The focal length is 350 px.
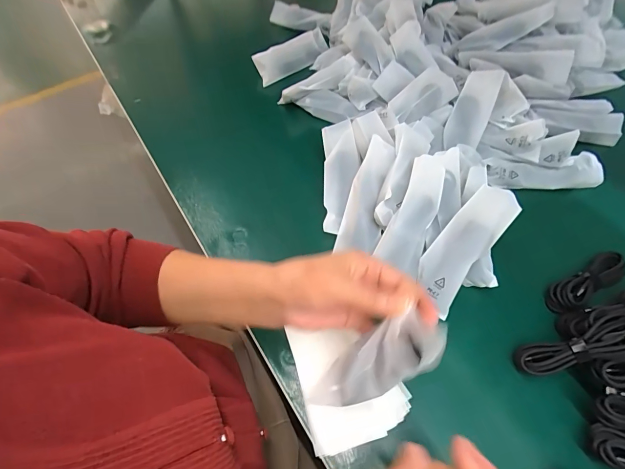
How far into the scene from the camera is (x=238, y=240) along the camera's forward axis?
461mm

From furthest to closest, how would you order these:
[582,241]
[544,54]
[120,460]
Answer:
[544,54], [582,241], [120,460]

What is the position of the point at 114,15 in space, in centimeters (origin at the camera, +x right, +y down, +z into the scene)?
(-49.6, -54.8, 87.1)

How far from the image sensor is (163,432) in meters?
0.210

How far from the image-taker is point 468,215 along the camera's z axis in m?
0.388

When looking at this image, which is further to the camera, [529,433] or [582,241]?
[582,241]

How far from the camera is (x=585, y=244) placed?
438mm

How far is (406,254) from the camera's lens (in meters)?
0.403

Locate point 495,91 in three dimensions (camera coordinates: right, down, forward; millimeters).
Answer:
(256, -200, 485)

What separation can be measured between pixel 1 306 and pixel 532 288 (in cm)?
48.6

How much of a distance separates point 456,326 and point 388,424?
0.133 metres

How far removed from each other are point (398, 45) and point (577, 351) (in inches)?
19.44

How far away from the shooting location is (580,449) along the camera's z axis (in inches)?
13.09

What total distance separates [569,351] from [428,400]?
0.144 m

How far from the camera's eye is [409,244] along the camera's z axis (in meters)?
0.400

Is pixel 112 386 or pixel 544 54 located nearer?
pixel 112 386

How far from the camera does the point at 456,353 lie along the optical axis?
384 mm

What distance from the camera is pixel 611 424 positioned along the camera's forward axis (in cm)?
31.9

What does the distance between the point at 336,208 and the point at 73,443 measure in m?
0.344

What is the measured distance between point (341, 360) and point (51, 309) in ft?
0.759

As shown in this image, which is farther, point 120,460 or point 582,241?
point 582,241

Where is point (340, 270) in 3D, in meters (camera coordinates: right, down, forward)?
(0.022, 0.028, 0.274)

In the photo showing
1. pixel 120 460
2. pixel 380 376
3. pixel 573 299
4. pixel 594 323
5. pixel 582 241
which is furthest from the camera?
pixel 582 241
